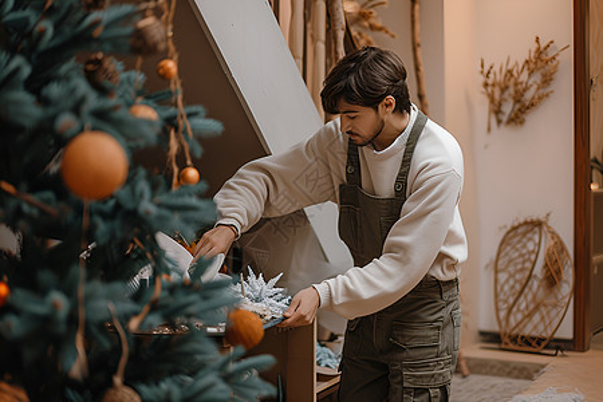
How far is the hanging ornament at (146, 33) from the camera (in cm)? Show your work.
Endpoints: (148, 16), (148, 55)
True size ≈ 4.6 cm
Size in the image = 55 − 16 = 39 px
Focal length ≈ 660 px
Distance from the camera = focal length × true size / size in the image = 660 × 4.6 / 39 = 77.8 cm
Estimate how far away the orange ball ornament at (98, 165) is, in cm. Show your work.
Endpoints: (94, 130), (94, 200)
True size ≈ 7.1 cm
Size in the image = 200 − 130 = 70 px
Distance from the camera = focal length × true size / size in the image = 660 × 7.1 / 70 = 66.9 cm
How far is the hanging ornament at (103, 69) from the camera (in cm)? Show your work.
Endpoints: (84, 70), (118, 71)
True size ≈ 4.2 cm
Size in the image = √((118 − 84)² + (71 − 70)²) = 34 px
Distance from the camera = focal length × true size / size in the image = 660 × 4.2 / 34 = 81.5 cm
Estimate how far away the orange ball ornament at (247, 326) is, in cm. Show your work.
Endpoints: (246, 309), (246, 350)
True size ≈ 6.4 cm
Size in the image = 350 − 309 = 41 px
Distance from the camera = focal length × true size / size in the image = 660 × 6.4 / 41 = 103.0 cm
